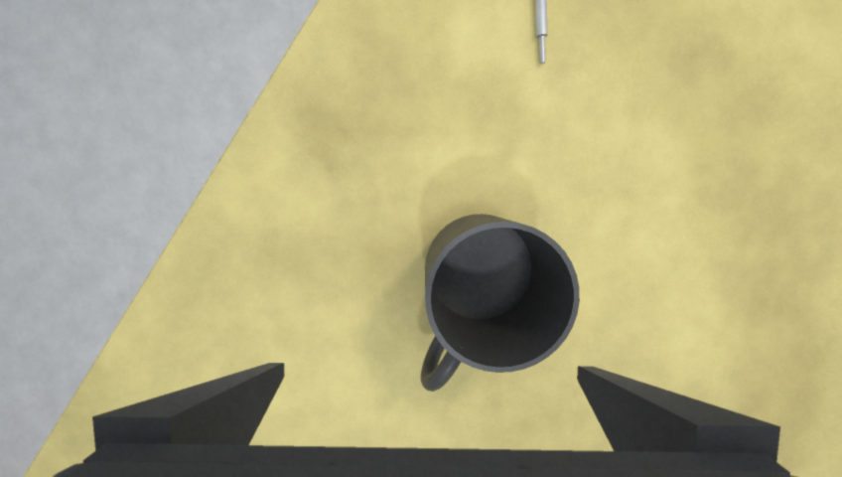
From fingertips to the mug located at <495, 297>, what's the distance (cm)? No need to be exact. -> About 16 centimeters from the mug located at <495, 297>.
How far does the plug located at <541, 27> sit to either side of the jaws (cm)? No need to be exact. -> Looks like 7 centimeters to the right.
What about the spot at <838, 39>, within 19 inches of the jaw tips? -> Yes
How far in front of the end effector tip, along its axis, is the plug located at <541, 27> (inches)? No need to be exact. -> 6 inches along the approach axis.
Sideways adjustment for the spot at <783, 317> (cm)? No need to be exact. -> Around 26 centimeters to the right.
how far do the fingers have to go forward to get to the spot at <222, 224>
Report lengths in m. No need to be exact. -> The spot at <222, 224>: 0.16 meters.
